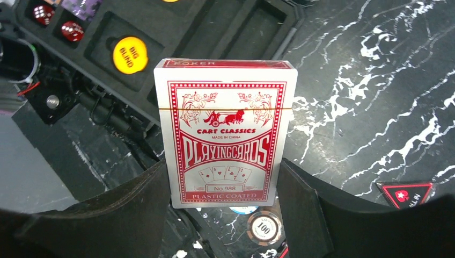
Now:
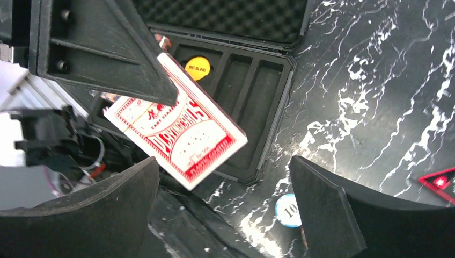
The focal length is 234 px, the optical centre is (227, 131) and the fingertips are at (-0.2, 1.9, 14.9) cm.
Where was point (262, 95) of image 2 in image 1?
[249, 48]
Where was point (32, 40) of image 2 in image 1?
out of view
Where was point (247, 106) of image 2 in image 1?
[227, 57]
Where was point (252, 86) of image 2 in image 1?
[239, 33]
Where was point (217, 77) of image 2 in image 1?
[196, 8]
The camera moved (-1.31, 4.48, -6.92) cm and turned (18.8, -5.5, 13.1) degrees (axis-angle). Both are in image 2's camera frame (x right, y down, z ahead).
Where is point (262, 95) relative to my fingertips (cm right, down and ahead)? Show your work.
Match in image 1: (249, 48)
Lens distortion: small
Without the rotation = (249, 48) rotated by (-18.8, 5.5, -13.1) degrees = (260, 122)
Disparity in y = 122 - 95 = 27 px
Pixels from centre = 122 - 131 = -9 px
Depth = (focal length × move down - pixels from centre × move ahead) / disparity = (234 × 4.48 - (-9) × (-6.92)) / 27 = (1048.32 - 62.28) / 27 = 986.04 / 27 = 36.5 cm
Right of the camera = (x - centre x) × depth / focal length = (262 - 227) × 36.5 / 234 = 5.5 cm
Down from the camera = (y - centre y) × depth / focal length = (95 - 131) × 36.5 / 234 = -5.6 cm
Offset = (right, down, depth) - fingertips = (5.5, -5.6, 36.5) - (-0.2, 1.9, 14.9) = (5.7, -7.5, 21.6) cm
Between the fingers? no
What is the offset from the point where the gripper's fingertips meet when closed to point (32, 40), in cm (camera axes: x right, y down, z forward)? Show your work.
Match in image 1: out of view, so can't triangulate
Depth by eye ≈ 13.1 cm
Right of the camera ≈ -11.1 cm
Down from the camera ≈ -5.2 cm
Offset = (right, down, depth) - fingertips = (-11.1, -5.2, 13.1) - (-0.2, 1.9, 14.9) = (-10.9, -7.1, -1.8) cm
Between the fingers? no
